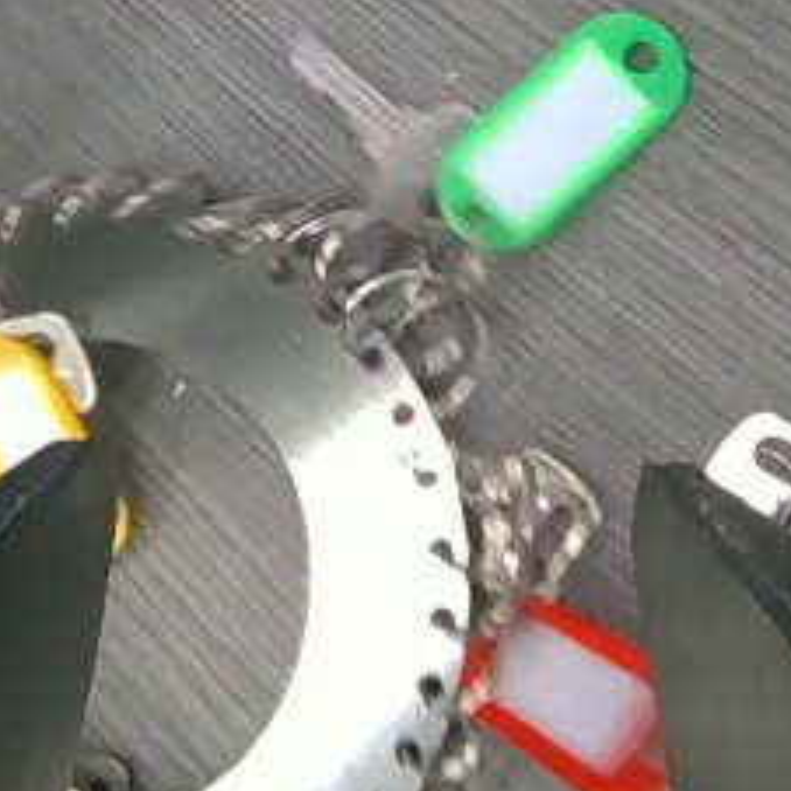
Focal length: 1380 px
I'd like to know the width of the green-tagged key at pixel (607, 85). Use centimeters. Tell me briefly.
Width-wise, the green-tagged key at pixel (607, 85) comes in at 2.2 centimeters.
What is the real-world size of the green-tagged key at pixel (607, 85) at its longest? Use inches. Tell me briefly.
Measured end to end, the green-tagged key at pixel (607, 85) is approximately 1.9 inches.
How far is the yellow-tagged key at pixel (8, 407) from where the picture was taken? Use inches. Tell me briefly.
Measured from the camera, the yellow-tagged key at pixel (8, 407) is 9.6 inches away.
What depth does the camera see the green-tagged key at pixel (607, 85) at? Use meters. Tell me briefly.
The distance from the camera to the green-tagged key at pixel (607, 85) is 0.228 meters.
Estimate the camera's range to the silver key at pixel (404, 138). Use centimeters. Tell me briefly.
The silver key at pixel (404, 138) sits 25.0 centimeters from the camera.
